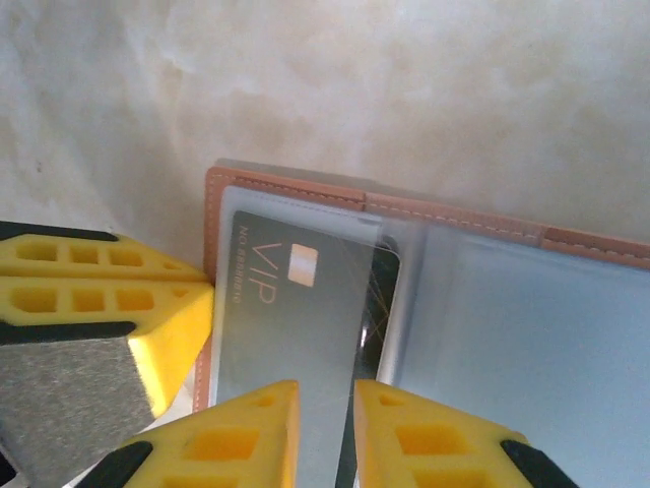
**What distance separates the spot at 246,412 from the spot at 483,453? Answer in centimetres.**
Straight line: 4.1 cm.

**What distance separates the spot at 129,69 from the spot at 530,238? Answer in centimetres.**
Straight line: 15.0 cm.

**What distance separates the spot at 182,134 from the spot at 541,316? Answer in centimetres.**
Straight line: 12.5 cm.

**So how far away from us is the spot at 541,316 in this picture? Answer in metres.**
That's 0.085 m.

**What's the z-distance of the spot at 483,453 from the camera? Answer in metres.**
It's roughly 0.060 m from the lens.

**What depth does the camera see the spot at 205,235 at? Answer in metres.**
Maybe 0.142 m.

